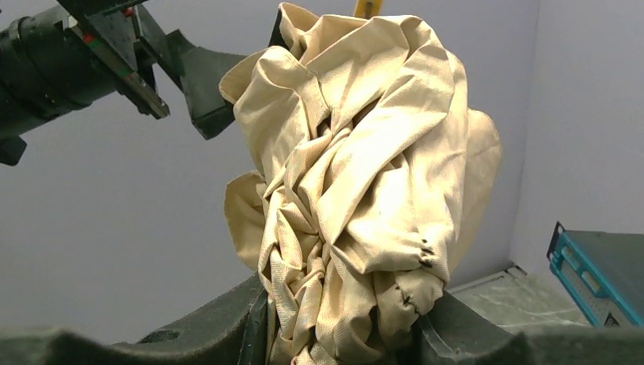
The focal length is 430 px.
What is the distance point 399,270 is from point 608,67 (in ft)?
2.196

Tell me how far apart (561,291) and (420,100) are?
0.805 m

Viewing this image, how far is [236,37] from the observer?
0.583 m

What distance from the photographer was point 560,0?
0.648 metres

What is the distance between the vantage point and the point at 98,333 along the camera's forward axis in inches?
26.53

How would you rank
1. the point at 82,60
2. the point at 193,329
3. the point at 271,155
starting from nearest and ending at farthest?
the point at 193,329 < the point at 271,155 < the point at 82,60

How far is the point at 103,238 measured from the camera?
0.621 m

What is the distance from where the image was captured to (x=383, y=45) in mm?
133

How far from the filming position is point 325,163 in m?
0.111

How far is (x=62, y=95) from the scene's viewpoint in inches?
11.27

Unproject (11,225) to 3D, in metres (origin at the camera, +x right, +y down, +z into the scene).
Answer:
(-0.395, 0.056, 0.587)

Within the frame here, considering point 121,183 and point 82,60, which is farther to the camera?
point 121,183

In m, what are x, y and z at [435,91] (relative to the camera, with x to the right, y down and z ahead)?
(0.032, -0.025, 0.119)

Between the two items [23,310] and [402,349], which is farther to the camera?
[23,310]

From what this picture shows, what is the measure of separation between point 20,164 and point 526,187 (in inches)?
31.72

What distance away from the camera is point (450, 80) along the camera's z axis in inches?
4.91

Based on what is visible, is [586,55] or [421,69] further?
[586,55]

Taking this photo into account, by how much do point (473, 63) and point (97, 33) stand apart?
593mm

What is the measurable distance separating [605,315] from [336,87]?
0.313m

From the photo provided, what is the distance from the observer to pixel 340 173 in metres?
0.105

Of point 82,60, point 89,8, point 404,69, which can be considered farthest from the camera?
point 82,60

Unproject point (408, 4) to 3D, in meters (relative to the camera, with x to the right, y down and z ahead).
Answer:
(0.126, -0.256, 0.625)

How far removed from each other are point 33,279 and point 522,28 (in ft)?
2.697
